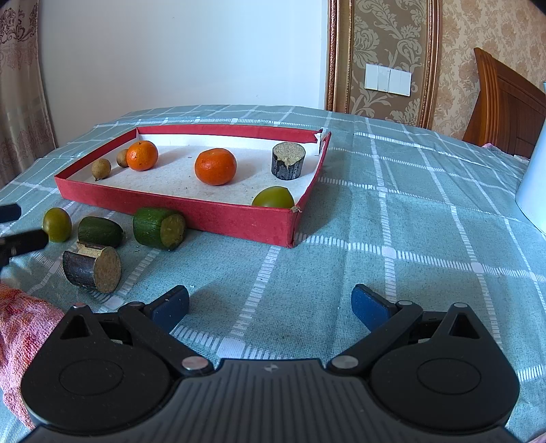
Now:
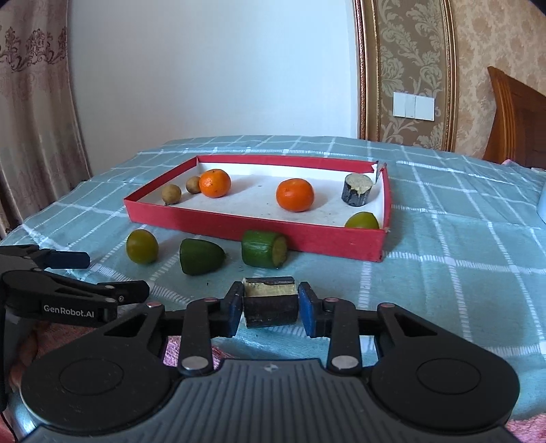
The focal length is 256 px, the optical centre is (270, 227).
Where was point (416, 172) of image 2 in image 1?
[374, 145]
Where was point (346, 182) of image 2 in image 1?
[274, 152]
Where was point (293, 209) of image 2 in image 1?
[211, 182]
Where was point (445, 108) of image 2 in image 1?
[423, 85]
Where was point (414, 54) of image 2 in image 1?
[392, 26]
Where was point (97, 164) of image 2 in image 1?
[63, 139]
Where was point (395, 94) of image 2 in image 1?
[367, 66]
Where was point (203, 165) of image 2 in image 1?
[143, 137]
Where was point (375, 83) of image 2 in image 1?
[347, 54]
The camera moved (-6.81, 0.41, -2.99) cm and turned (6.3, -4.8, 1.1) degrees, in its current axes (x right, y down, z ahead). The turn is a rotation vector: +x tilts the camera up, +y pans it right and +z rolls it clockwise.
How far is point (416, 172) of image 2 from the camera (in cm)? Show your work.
Match in image 1: (374, 145)
Lens distortion: too large to triangulate
Depth ~ 41.5 cm
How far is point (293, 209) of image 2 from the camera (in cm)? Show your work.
Match in image 1: (211, 182)
Lens distortion: small
Corrected for the turn = (211, 182) rotated by (-6.3, 4.8, -1.1) degrees = (233, 212)
Parallax in x = 233 - 293 = -60 px
Pixels from centre = 233 - 270 = -37 px
Depth = (focal length * move right - pixels from centre * move ahead) / parallax = (256 * (-6.81) - (-37) * (-2.99)) / (-60) = (-1743.36 - 110.63) / (-60) = -1853.99 / (-60) = 30.9 cm
